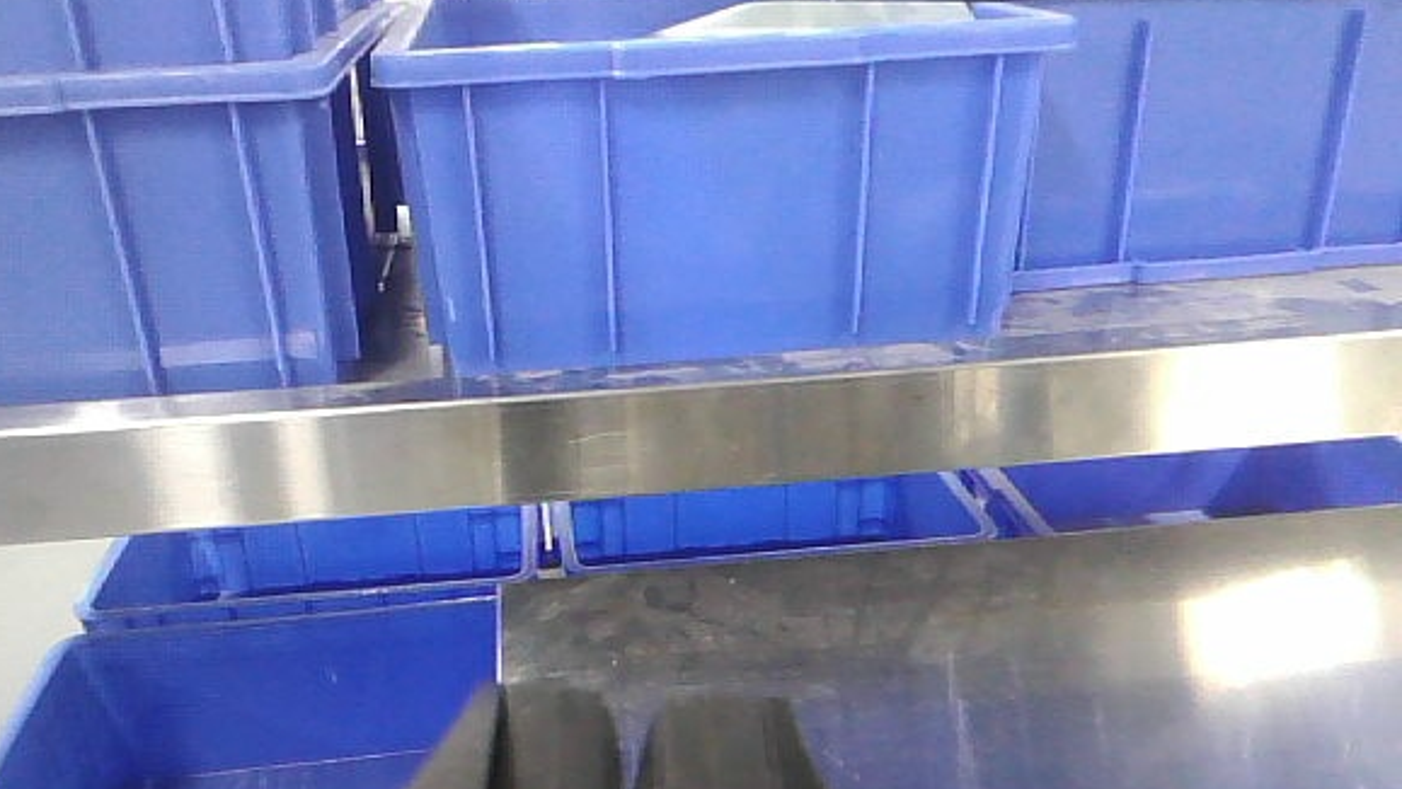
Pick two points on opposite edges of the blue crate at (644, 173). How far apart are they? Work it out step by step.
Physical size: about 32.1 cm
Edge pixels: (407, 186), (1028, 153)
Size in pixels = sqrt((1028 - 407)^2 + (186 - 153)^2) = 622 px
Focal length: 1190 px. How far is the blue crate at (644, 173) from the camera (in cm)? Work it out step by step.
Depth = focal length * physical size / size in pixels = 1190 * 32.1 / 622 = 61.4 cm
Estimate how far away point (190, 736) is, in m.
1.148
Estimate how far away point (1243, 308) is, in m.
0.673
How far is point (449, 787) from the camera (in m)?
0.096
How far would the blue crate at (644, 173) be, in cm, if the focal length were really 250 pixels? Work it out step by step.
Depth = focal length * physical size / size in pixels = 250 * 32.1 / 622 = 12.9 cm
